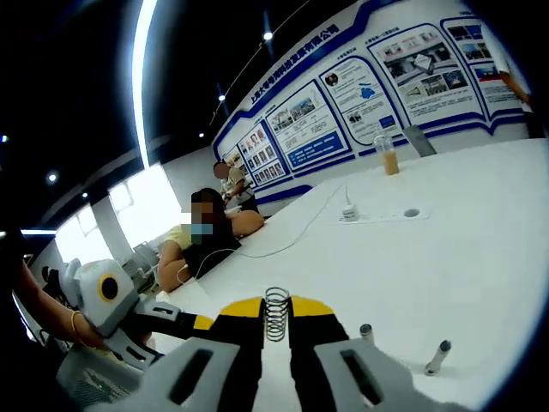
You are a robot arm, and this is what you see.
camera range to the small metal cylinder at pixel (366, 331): 118 mm.
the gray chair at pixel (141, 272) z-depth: 3147 mm.
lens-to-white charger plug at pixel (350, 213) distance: 451 mm.
